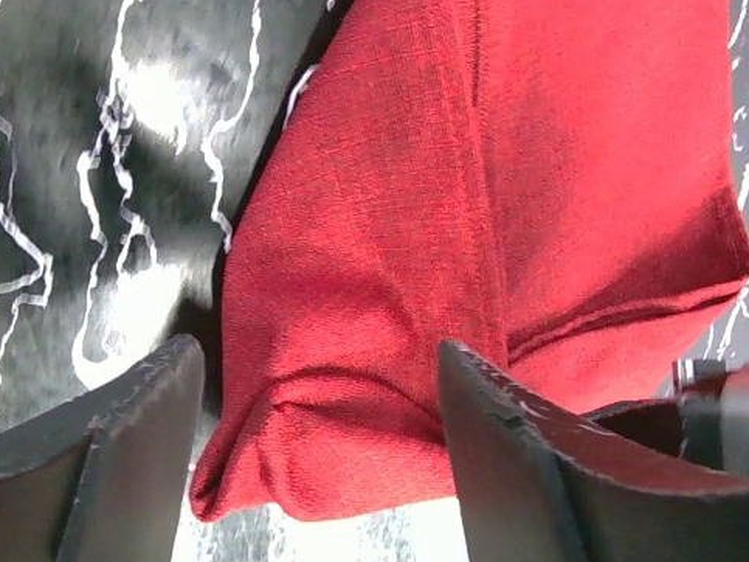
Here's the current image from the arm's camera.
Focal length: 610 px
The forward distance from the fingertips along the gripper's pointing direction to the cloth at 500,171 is 3.6 inches.
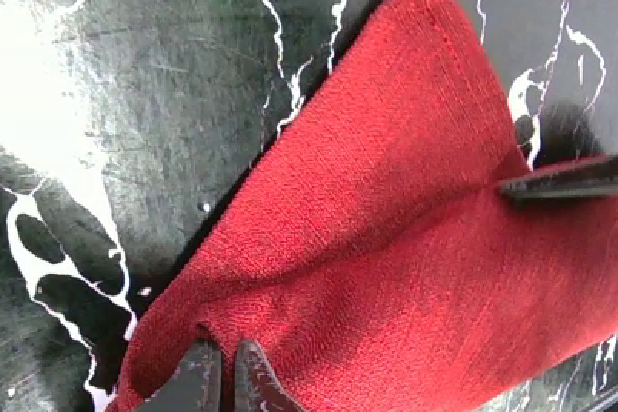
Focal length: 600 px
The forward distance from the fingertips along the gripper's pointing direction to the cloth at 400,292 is 0.9 inches.
